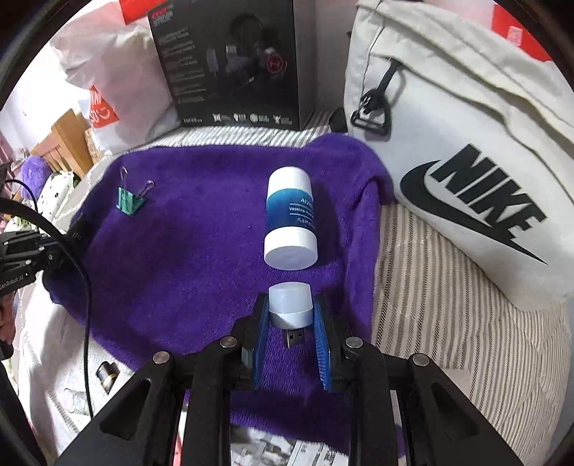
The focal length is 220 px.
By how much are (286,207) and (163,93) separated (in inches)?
12.32

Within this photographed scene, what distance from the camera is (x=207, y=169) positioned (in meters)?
0.214

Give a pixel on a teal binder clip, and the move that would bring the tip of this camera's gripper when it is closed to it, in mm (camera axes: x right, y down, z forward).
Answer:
[130,201], offset (-183, -84, 68)

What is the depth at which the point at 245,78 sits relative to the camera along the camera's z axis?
215 mm

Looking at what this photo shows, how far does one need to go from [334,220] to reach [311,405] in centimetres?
13.8

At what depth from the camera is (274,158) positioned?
0.192 meters

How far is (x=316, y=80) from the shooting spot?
0.865 feet

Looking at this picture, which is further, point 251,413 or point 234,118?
point 234,118

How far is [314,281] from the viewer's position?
0.506 ft

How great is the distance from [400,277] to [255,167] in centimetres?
16.2

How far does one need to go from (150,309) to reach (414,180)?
23.8cm

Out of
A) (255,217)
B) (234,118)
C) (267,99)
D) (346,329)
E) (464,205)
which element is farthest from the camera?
(234,118)

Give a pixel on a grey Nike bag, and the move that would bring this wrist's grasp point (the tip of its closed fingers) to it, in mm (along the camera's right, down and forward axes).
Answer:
(466, 161), offset (119, -93, -21)

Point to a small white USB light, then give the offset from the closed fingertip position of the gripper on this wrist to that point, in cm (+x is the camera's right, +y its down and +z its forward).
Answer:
[290,305], offset (-0.2, -0.7, -2.5)

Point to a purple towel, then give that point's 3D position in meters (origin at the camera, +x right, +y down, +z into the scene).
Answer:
[201, 233], at (-0.080, -0.009, 0.184)

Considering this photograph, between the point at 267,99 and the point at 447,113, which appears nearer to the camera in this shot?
the point at 447,113

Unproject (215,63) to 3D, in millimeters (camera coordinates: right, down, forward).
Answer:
(-97, -230, 200)

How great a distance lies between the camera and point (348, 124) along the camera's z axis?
18.2 cm

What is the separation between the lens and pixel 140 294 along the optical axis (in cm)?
15.6

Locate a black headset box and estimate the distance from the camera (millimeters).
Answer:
(233, 61), 195 millimeters

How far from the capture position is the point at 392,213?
7.51 inches

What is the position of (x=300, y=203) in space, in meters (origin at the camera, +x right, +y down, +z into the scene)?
(0.006, -0.028, 0.151)
